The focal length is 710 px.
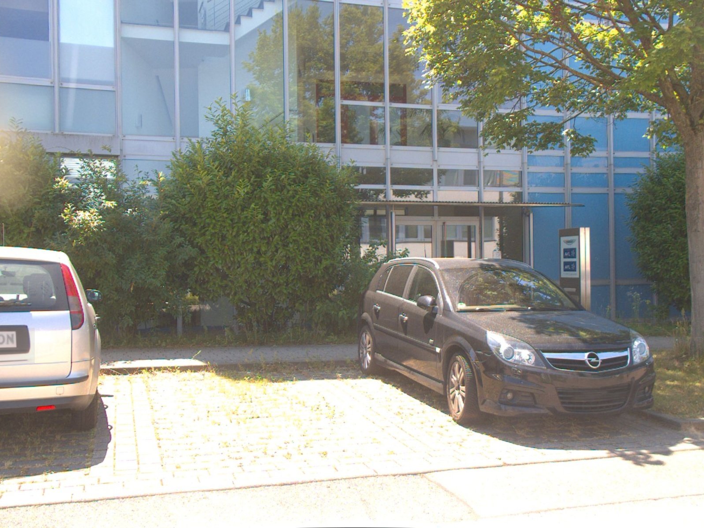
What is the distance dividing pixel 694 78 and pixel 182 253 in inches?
307

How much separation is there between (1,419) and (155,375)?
285cm

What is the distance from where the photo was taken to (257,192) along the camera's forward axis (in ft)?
38.4

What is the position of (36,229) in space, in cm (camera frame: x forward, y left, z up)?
(1037, 461, 47)

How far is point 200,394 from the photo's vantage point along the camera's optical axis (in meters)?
7.82

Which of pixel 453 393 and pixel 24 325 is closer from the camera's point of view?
pixel 24 325

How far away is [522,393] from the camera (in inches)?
231

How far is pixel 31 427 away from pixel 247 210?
5.80 m

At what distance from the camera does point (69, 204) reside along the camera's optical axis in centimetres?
1104

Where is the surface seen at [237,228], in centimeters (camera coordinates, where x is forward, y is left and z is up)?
(1135, 183, 55)

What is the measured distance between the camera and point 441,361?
23.2ft

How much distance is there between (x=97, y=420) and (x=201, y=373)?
10.9 ft

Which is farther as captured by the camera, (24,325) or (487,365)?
(487,365)

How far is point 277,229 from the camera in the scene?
11.5 metres

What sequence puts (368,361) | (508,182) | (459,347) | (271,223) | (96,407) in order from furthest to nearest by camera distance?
(508,182), (271,223), (368,361), (459,347), (96,407)

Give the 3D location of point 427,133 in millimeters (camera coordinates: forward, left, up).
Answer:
(19713, -2111, 3471)

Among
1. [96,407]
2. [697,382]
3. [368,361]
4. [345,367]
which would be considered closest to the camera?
[96,407]

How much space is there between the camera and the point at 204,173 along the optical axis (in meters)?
11.6

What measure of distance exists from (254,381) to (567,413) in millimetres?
4106

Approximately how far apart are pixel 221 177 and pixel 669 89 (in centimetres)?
672

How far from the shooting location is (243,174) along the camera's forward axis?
11.6 meters

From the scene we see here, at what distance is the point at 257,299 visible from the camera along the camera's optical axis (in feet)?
39.0

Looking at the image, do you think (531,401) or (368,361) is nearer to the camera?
(531,401)
